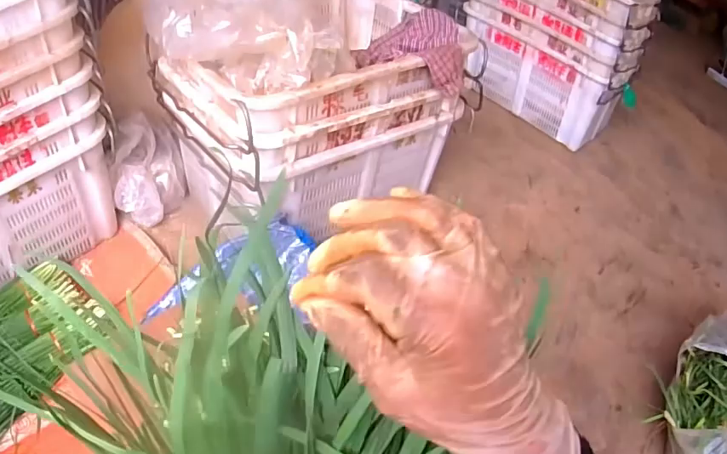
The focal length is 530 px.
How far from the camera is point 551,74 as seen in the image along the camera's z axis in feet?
5.608

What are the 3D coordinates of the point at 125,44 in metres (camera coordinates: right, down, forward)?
(-0.582, -0.493, 1.196)

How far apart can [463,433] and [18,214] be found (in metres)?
1.079

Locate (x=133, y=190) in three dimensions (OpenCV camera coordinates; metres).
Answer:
(-0.554, -0.098, 1.190)

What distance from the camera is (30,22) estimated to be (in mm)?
770

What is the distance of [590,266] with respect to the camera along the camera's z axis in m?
1.470

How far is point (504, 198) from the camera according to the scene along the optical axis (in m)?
1.598

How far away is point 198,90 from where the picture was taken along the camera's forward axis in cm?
103.2

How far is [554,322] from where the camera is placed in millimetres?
1300

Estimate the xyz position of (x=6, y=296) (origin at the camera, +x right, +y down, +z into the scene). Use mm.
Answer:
(-794, 141, 971)

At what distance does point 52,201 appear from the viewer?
102.1cm

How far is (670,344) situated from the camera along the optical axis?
1389 mm

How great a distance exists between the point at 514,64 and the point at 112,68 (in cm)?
139.4

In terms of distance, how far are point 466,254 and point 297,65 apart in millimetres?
693

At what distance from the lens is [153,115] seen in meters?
1.269
